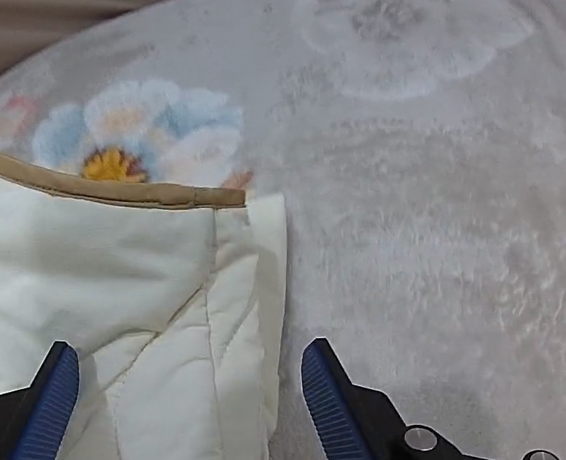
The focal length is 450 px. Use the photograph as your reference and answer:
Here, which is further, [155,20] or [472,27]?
[155,20]

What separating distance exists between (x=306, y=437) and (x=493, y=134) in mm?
196

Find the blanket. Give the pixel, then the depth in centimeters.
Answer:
(477, 223), 21.6 centimeters

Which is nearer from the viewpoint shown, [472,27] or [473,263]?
[473,263]

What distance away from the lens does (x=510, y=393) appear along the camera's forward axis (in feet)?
0.523

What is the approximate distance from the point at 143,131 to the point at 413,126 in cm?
18.5

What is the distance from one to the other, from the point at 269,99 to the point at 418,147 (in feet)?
0.357

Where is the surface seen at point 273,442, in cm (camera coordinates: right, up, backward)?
(-0.1, -8.5, -16.9)

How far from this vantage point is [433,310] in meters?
0.192

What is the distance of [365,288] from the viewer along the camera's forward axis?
0.208 meters

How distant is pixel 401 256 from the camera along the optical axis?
21.4cm

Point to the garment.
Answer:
(76, 297)

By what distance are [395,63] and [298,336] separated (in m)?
0.202

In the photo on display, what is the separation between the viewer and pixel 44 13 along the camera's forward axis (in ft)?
1.287

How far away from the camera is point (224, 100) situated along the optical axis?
0.311 meters

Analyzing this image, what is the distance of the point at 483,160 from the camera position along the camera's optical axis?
23.8 centimetres

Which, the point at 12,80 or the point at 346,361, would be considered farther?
the point at 12,80

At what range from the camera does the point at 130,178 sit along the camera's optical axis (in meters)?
0.286

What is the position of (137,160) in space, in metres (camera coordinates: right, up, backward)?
(-0.097, 0.048, -0.292)
